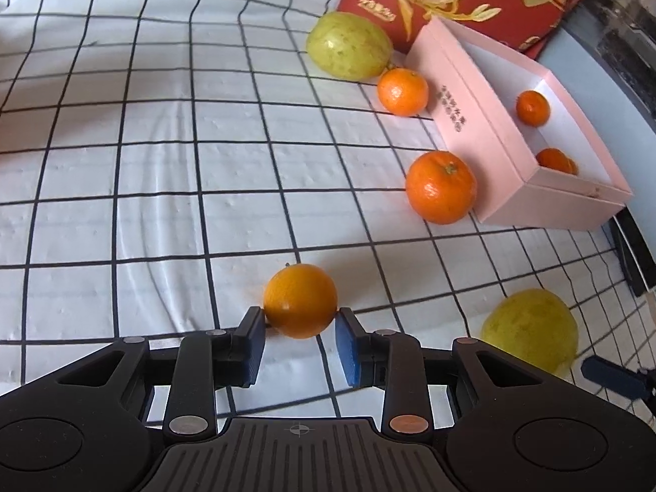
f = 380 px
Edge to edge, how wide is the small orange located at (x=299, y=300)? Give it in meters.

approx. 0.030 m

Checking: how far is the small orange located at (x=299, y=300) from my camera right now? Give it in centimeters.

approx. 14.0 cm

